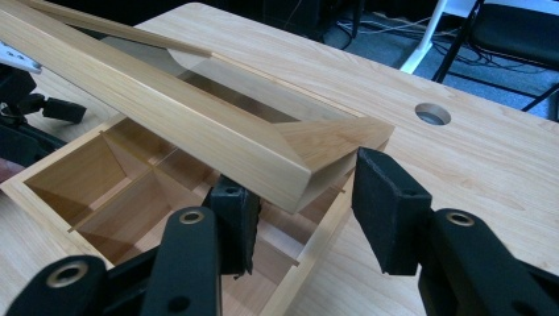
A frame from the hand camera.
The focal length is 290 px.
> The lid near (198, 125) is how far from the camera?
9.3 centimeters
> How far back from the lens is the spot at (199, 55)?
32.9 centimeters
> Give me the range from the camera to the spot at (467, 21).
102.6 centimeters
